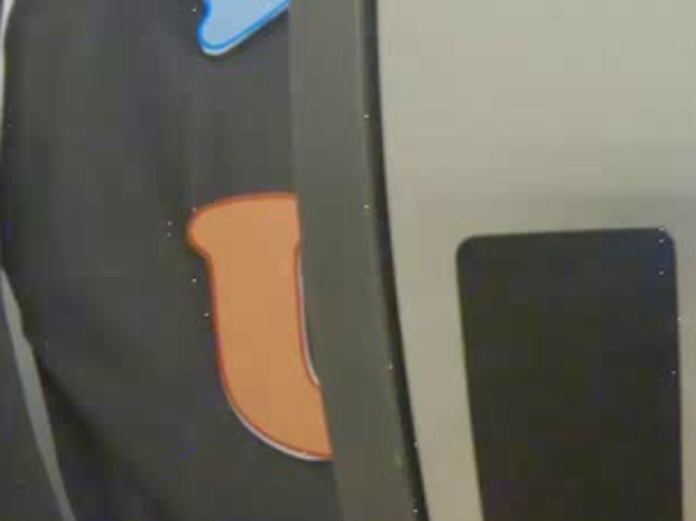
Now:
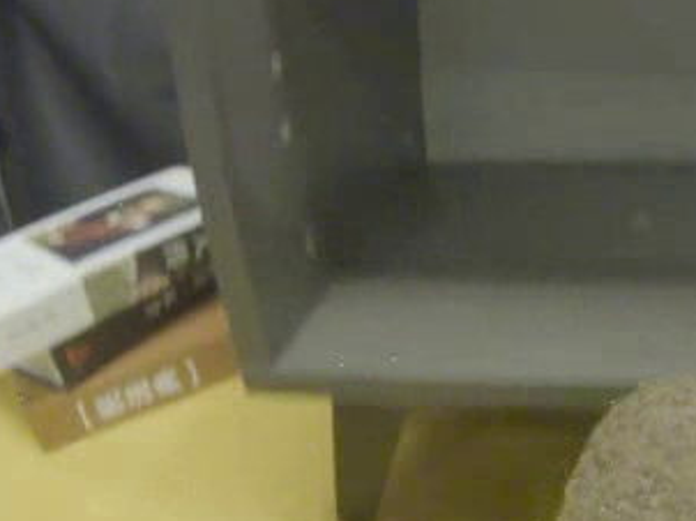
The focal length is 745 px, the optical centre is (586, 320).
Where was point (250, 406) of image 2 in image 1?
out of view
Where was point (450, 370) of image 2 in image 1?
out of view
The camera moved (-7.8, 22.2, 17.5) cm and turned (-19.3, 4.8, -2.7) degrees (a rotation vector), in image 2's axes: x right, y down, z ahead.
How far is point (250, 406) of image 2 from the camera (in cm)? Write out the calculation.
Same point in image 1: out of view, so can't triangulate
Depth by eye: about 48.4 cm
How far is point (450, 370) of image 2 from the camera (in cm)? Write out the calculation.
Same point in image 1: out of view, so can't triangulate
Depth by eye: about 29.7 cm
